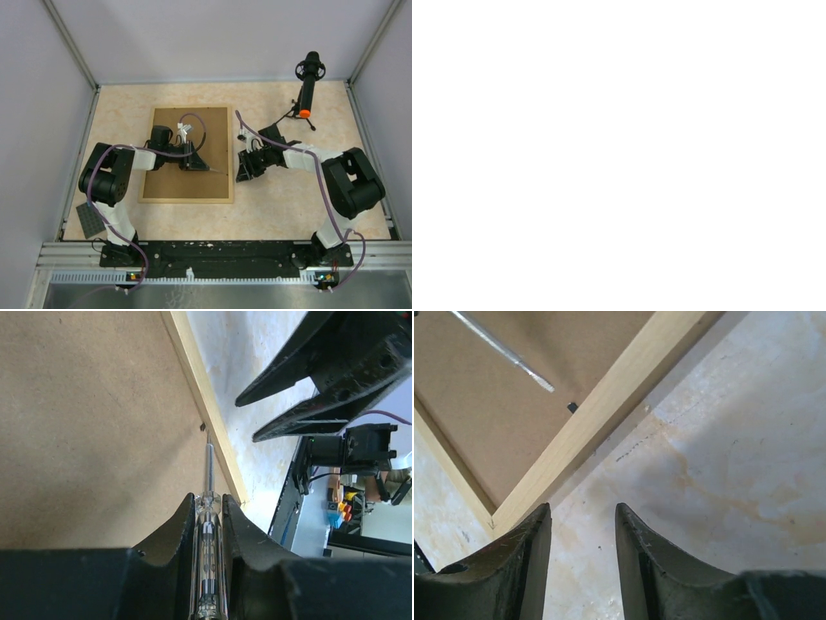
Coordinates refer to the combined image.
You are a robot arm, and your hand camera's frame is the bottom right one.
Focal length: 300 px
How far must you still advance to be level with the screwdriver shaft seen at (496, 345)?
About 5.7 centimeters.
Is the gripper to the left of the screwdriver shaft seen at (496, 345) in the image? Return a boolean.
False
